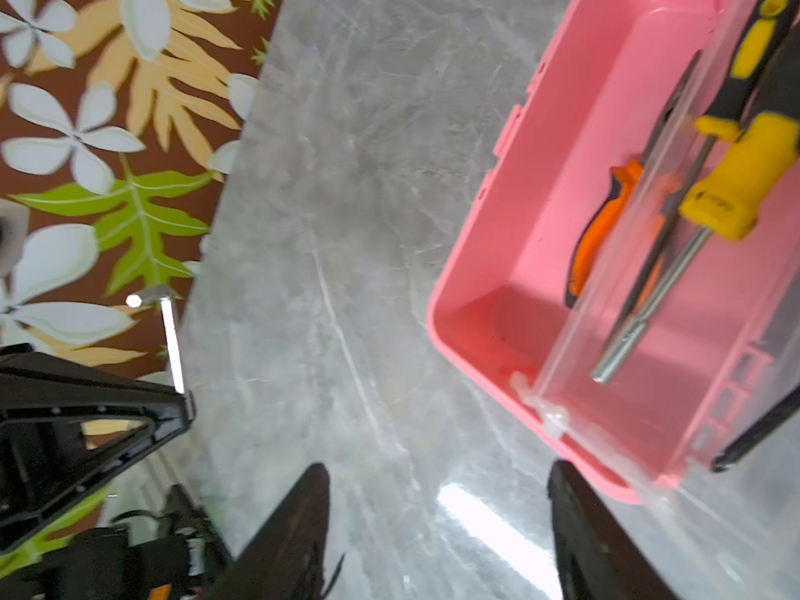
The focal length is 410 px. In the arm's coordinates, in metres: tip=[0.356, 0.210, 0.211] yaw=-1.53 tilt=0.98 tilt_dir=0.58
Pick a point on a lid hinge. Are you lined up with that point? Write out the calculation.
Lid hinge: pixel (553, 421)
Going straight down, the gripper lands at: (584, 446)
Error right in the picture ≈ -0.010 m
Error up in the picture ≈ 0.009 m
Picture right, in the arm's axes = (cos(yaw), sin(yaw)) = (cos(-1.53), sin(-1.53)) = (0.041, -0.999)
Picture up, in the arm's axes = (-sin(yaw), cos(yaw)) = (0.999, 0.041)
Move = error right × picture right + error up × picture up = -0.010 × (0.041, -0.999) + 0.009 × (0.999, 0.041) = (0.009, 0.010) m
New position = tip + move = (0.356, 0.210) + (0.009, 0.010) = (0.365, 0.220) m
Distance to move = √(0.009² + 0.010²) = 0.013 m
Lined up (within 0.02 m)? 0.013 < 0.02, so yes
